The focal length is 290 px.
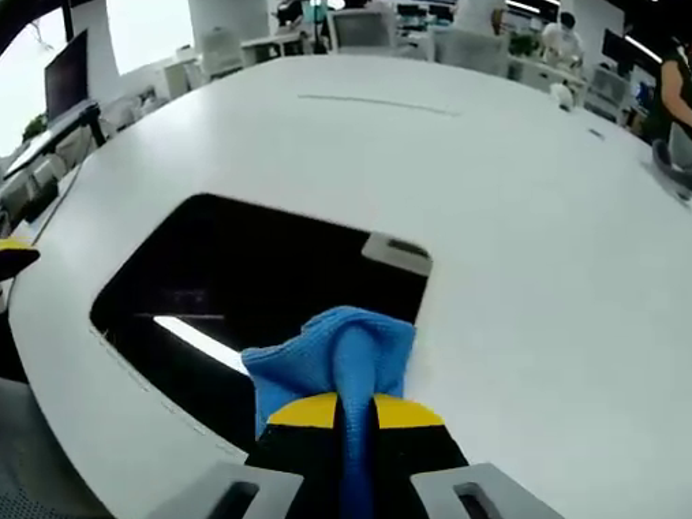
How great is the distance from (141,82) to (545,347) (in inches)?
212.56

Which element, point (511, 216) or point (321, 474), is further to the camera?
point (511, 216)

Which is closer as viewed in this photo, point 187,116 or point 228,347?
point 228,347

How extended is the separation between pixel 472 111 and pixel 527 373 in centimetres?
45.3

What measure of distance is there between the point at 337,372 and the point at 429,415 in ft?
0.141

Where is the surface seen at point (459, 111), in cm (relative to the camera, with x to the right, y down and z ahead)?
(19.2, -25.2, 41.6)

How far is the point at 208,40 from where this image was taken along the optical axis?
2.387 m

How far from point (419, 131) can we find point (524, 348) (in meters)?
0.298

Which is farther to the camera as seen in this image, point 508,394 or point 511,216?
point 511,216

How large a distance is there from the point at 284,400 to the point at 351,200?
0.553 ft

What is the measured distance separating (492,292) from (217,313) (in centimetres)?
17.5

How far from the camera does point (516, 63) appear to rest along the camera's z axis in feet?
6.214

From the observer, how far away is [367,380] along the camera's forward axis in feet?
0.363

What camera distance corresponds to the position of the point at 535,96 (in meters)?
0.618

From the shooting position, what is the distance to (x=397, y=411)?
0.293ft

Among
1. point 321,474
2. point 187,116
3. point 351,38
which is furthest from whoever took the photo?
point 351,38

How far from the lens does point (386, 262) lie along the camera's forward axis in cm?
18.3

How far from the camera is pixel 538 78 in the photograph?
1.757 meters

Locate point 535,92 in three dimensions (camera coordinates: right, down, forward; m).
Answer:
(0.618, -0.550, 0.670)

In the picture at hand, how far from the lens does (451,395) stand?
12.9 centimetres

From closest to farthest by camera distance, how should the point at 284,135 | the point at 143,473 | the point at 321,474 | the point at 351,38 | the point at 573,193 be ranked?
the point at 321,474
the point at 143,473
the point at 573,193
the point at 284,135
the point at 351,38

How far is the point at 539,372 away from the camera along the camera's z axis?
13.1cm

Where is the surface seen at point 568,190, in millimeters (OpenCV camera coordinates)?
(264, -84, 260)
